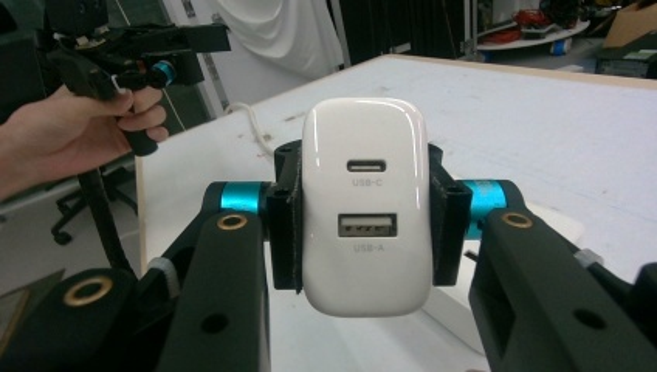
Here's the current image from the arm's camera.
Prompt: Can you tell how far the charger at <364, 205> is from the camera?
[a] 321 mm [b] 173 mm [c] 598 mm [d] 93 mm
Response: d

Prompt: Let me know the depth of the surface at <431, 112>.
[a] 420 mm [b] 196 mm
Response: a

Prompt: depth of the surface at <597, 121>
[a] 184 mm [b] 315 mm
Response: b

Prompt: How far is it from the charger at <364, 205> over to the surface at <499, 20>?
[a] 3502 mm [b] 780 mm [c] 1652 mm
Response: a

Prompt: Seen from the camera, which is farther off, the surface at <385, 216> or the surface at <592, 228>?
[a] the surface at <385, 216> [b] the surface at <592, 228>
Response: b

